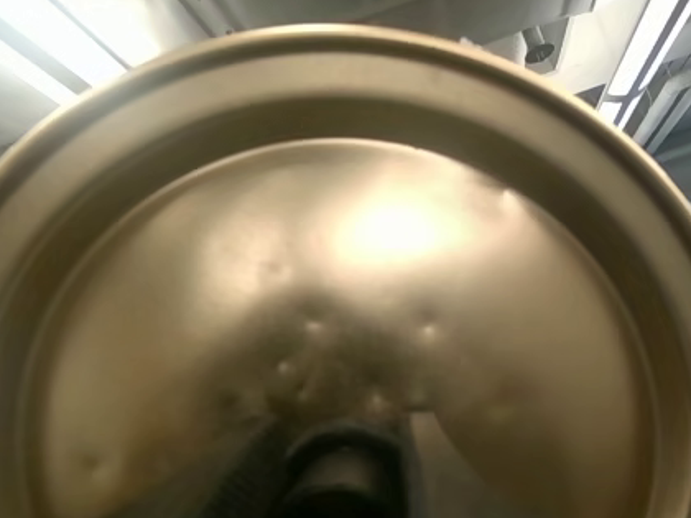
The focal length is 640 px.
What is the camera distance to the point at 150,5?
202.8cm

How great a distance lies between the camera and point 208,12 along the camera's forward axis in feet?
6.851

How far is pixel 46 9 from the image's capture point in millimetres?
1465

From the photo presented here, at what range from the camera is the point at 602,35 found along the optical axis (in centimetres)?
284.7

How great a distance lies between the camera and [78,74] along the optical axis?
5.521 feet

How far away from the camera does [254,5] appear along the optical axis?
2095 millimetres

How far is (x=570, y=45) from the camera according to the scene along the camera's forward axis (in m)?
2.862
